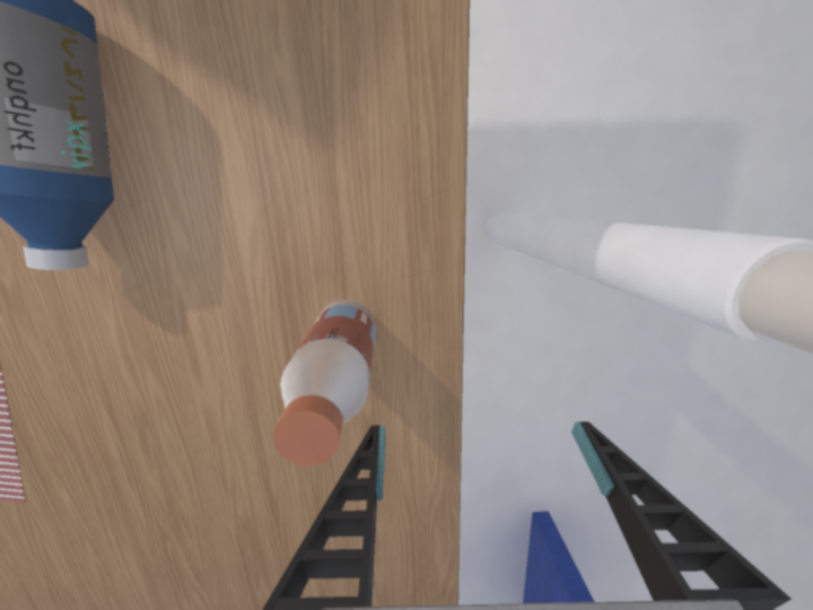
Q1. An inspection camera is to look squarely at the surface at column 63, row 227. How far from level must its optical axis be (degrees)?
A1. Around 28 deg.

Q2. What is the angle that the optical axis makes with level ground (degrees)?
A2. Around 73 deg.

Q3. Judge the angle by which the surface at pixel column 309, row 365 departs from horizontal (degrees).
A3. Around 67 deg.

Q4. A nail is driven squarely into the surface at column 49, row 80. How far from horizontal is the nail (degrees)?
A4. Around 33 deg.

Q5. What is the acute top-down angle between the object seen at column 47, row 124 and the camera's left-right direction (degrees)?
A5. Around 82 deg.

